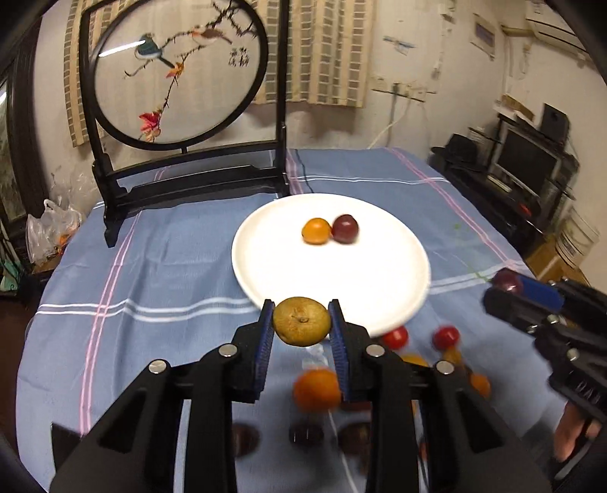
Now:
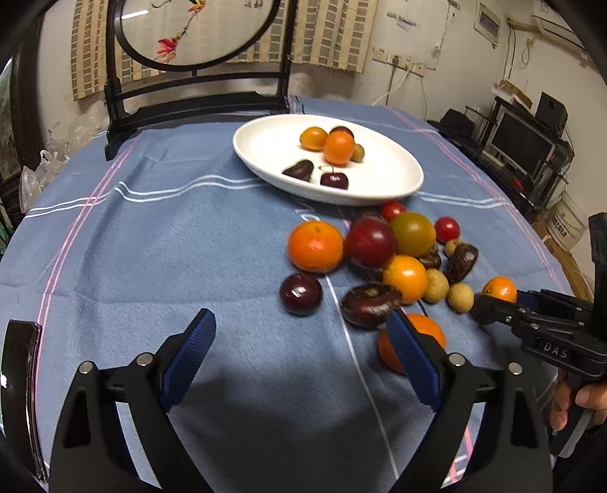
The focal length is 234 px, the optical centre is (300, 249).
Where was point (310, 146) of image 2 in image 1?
[312, 240]
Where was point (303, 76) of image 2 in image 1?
[303, 114]
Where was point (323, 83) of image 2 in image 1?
[324, 120]
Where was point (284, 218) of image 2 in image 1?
[289, 350]
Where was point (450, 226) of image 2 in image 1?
[449, 334]
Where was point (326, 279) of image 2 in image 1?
[329, 413]
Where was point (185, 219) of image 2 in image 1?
[198, 352]
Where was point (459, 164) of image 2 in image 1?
[467, 222]
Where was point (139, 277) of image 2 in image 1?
hidden
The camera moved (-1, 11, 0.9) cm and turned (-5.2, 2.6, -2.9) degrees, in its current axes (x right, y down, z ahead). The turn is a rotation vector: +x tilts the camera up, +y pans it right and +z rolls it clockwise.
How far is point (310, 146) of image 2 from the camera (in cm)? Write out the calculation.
In image 1: (312, 240)
Lens distortion: too large to triangulate
Depth ≈ 31.0 cm
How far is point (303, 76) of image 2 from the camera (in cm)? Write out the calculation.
In image 1: (303, 114)
Lens distortion: too large to triangulate
Depth ≈ 88.4 cm
